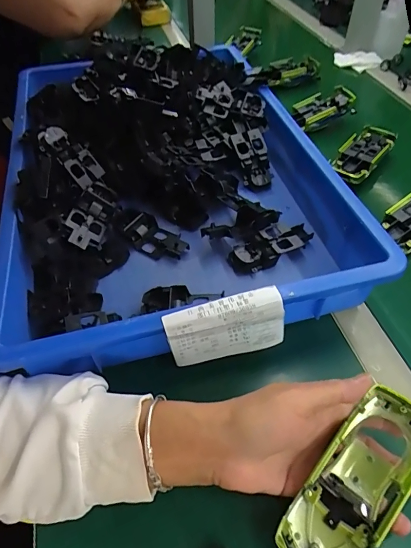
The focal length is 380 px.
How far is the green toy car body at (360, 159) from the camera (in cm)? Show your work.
Opposite edges: (388, 130), (345, 181)
Physical span ≈ 9.8 cm
Span in pixels = √((388 - 345)² + (181 - 130)²) = 67 px
Distance = focal length × physical span / span in pixels = 380 × 9.8 / 67 = 55.6 cm
